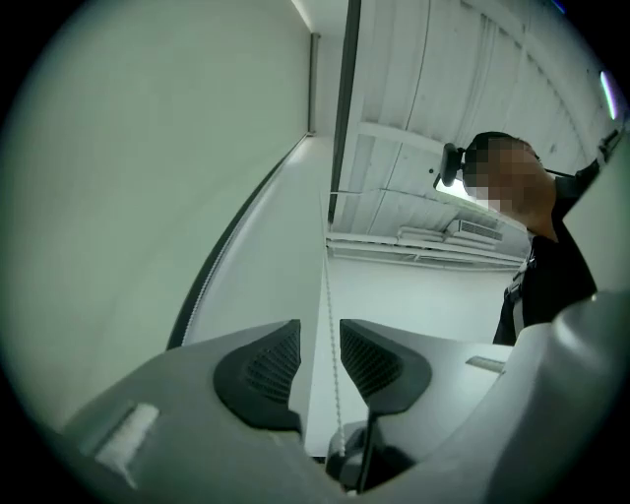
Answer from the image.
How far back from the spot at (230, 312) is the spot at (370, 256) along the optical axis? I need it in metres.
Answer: around 1.863 meters
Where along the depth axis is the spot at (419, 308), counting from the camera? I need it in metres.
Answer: around 1.740 meters
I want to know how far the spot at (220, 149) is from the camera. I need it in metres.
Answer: around 0.226 meters
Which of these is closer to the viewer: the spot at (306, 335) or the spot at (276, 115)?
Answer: the spot at (306, 335)
